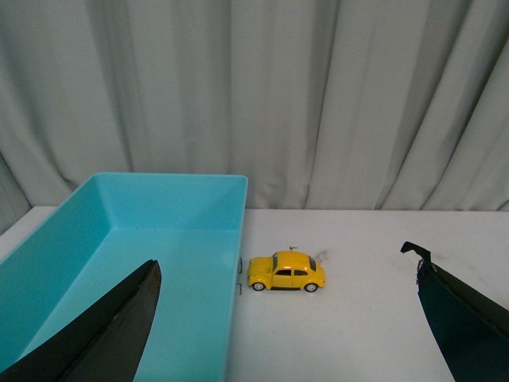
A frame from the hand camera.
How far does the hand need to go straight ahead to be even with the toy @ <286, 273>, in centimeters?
approx. 23.0 centimeters
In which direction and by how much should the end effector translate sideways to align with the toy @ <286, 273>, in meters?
0.034 meters right
